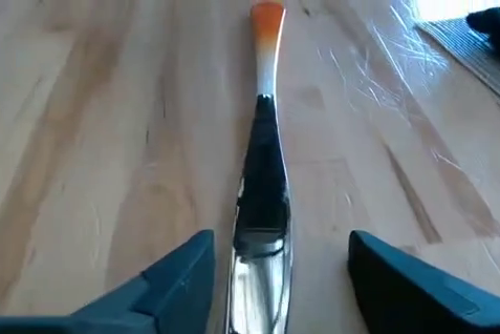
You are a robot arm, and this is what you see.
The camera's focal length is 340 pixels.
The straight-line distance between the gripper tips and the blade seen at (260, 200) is 0.019 m.
